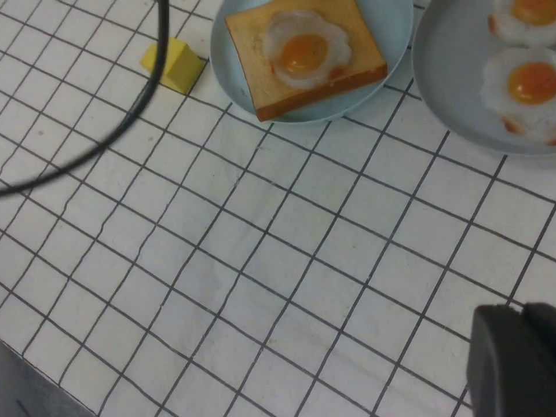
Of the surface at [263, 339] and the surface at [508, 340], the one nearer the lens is the surface at [508, 340].
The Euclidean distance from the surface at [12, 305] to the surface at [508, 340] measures 50.4 centimetres.
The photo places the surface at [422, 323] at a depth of 38.2 centimetres.
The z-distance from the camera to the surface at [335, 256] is 41.8 centimetres.
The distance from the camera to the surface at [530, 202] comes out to 38.4 centimetres.
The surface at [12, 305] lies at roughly 50.1 centimetres from the camera.
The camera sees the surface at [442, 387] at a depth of 36.4 centimetres.
